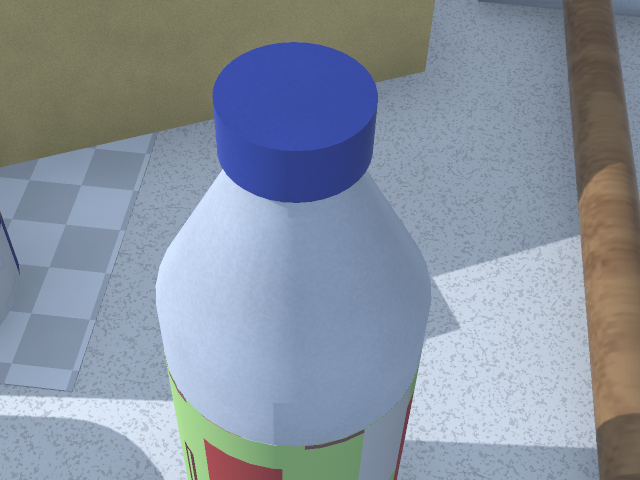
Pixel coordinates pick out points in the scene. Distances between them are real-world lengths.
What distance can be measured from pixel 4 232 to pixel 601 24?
0.962ft

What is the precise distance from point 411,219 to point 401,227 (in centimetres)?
19.6

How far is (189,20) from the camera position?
0.388m

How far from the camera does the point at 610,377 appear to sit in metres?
0.321

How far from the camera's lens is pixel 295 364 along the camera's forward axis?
186 mm

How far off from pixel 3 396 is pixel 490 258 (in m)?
0.198

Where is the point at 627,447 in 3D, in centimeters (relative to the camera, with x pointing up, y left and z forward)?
(-6.8, -10.0, 30.1)

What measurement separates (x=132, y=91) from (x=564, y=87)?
0.210m

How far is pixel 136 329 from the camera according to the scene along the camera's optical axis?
35.5 cm

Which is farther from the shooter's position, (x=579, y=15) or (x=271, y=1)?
(x=579, y=15)

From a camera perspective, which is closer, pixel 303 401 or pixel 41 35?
pixel 303 401

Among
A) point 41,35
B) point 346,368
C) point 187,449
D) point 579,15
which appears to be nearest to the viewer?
point 346,368

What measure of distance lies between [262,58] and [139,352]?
0.200 meters

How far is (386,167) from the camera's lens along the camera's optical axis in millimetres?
416

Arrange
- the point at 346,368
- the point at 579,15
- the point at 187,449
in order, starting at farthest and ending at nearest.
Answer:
the point at 579,15
the point at 187,449
the point at 346,368

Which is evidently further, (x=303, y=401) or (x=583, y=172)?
(x=583, y=172)

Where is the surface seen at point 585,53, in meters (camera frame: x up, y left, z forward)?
(0.088, -0.125, 0.436)

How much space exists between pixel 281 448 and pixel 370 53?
0.891ft

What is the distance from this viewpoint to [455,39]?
47.8 cm

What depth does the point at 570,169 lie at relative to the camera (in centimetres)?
41.8

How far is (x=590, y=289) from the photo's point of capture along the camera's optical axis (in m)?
0.352

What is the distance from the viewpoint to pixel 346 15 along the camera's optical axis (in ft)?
1.364

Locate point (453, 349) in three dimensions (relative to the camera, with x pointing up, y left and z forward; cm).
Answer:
(-4.2, -5.1, 35.3)
